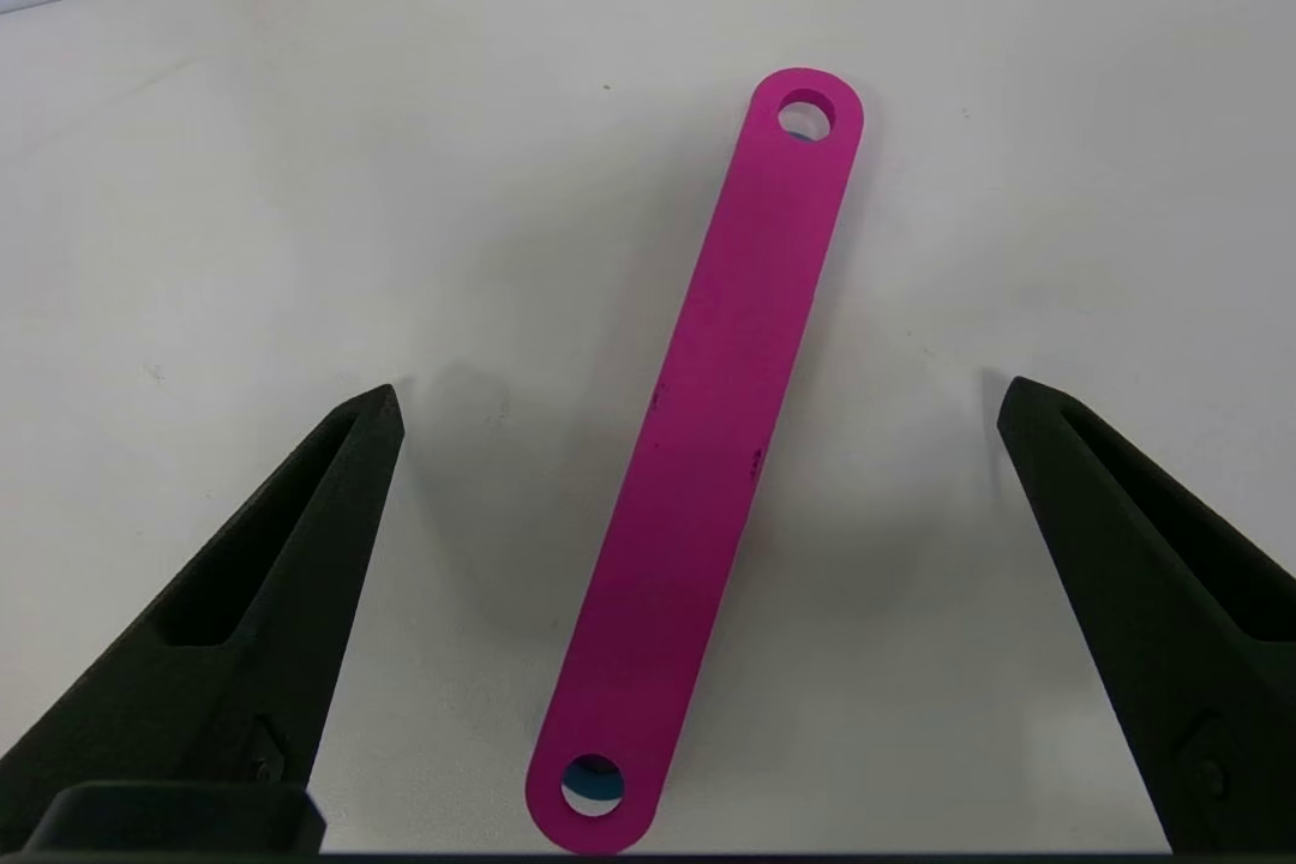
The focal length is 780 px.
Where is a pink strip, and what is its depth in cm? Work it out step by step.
Location: (718, 394)
Endpoints: (636, 442), (756, 480)
Apparent size = √((756 - 636)² + (480 - 442)²) = 126 px
Physical size ≈ 1.9 cm
Depth = focal length · physical size / apparent size = 780 · 1.9 / 126 = 11.8 cm
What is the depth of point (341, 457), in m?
0.105
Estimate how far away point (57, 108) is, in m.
0.152
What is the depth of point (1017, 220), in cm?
14.4
